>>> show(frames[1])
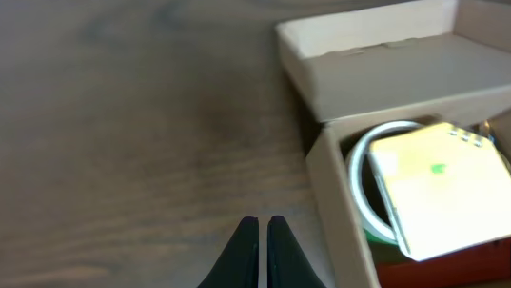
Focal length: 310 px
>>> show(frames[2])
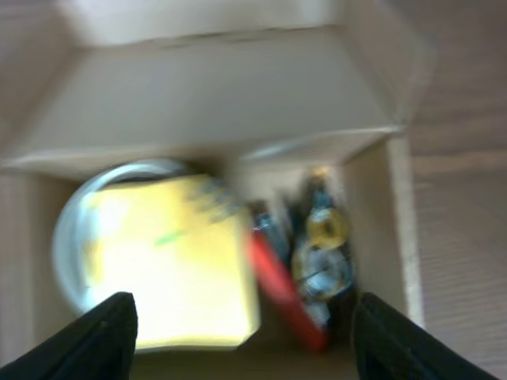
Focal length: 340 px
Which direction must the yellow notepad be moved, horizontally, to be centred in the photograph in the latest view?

right

